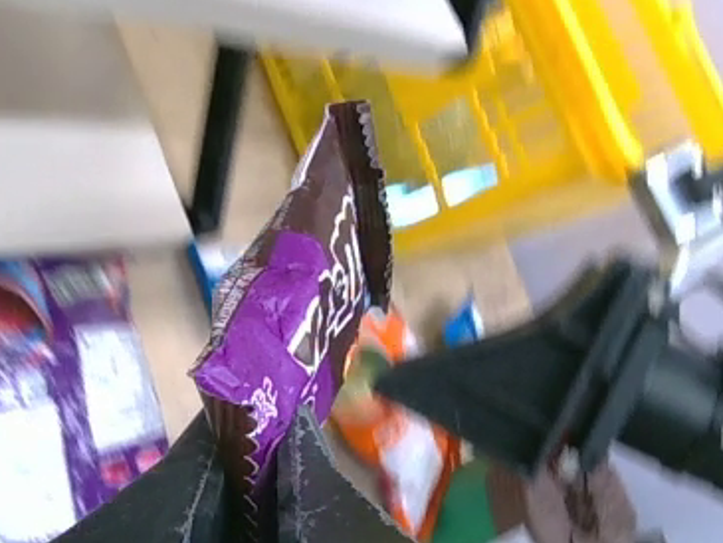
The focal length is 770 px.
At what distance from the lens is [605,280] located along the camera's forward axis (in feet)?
1.03

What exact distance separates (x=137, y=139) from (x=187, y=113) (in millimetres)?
87

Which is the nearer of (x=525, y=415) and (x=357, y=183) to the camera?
(x=357, y=183)

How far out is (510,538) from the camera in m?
0.48

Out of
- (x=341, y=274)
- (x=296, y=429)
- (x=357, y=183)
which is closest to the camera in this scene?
(x=296, y=429)

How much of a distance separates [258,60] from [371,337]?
0.840 ft

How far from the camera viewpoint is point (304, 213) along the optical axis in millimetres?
143

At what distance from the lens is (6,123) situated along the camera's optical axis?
0.40 m

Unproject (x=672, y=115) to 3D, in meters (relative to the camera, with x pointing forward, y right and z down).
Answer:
(0.702, 0.273, -0.137)

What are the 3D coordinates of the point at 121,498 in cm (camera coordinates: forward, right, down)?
(9.2, -2.9, 2.8)

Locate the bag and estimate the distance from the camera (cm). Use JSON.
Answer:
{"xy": [302, 292], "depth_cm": 12.8}

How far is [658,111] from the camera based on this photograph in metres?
0.71

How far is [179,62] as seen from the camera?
0.56 meters

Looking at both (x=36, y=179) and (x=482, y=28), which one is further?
(x=36, y=179)

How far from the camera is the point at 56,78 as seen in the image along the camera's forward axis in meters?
0.44

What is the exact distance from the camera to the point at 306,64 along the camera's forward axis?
58.9 cm

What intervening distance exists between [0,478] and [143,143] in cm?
21.9

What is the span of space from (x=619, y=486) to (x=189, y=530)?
513 millimetres
